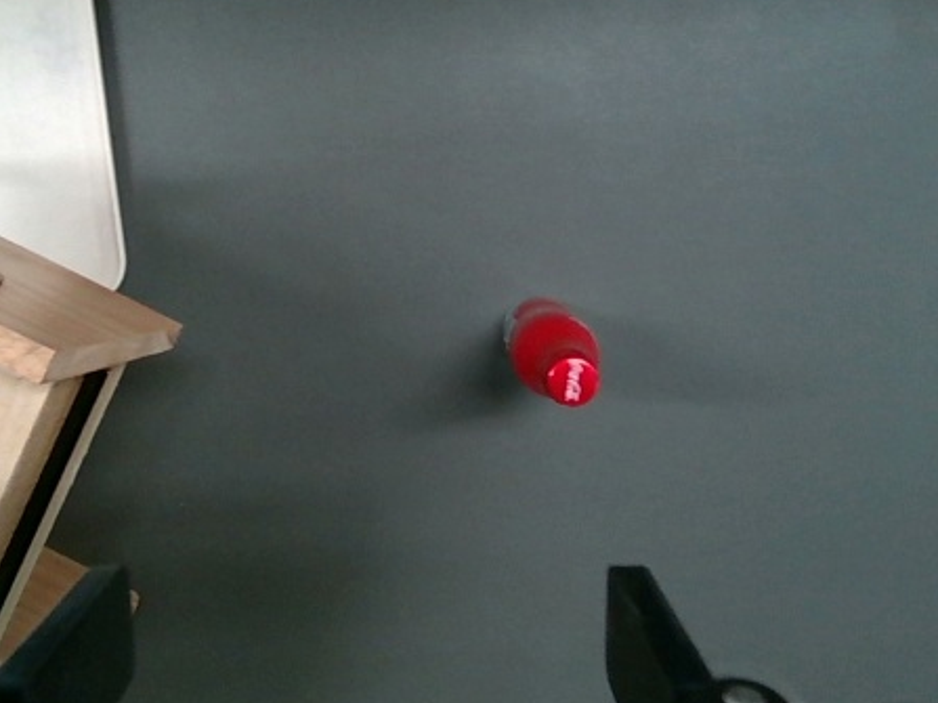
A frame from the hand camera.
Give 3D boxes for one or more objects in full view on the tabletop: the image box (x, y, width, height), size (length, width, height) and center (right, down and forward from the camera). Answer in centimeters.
- red bottle: [504, 298, 96, 109]; [4.3, 4.0, 18.7]; [4.9, -0.7, 52.3] cm

